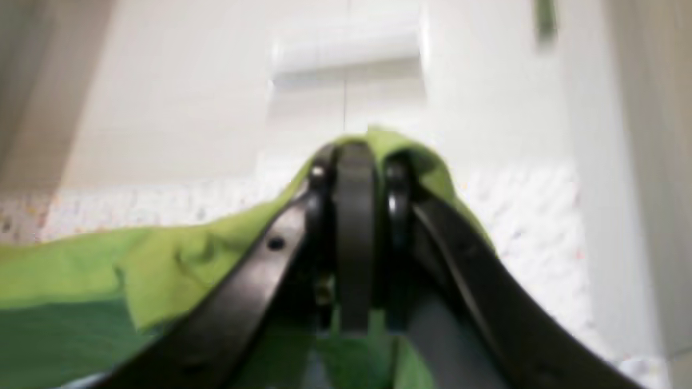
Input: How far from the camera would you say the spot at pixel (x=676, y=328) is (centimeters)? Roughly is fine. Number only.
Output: 40
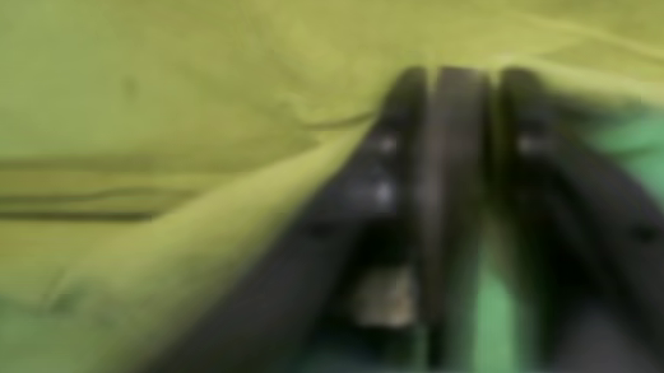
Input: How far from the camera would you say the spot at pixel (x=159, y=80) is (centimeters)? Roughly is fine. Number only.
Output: 20
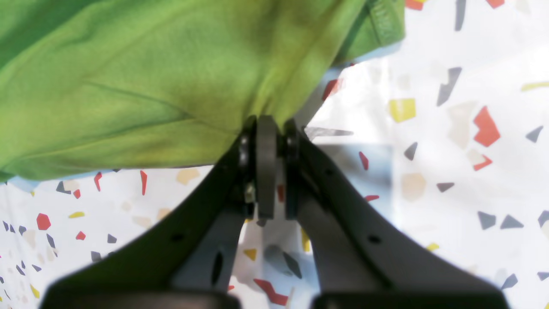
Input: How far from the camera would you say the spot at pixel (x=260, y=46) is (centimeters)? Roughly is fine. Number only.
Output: 10
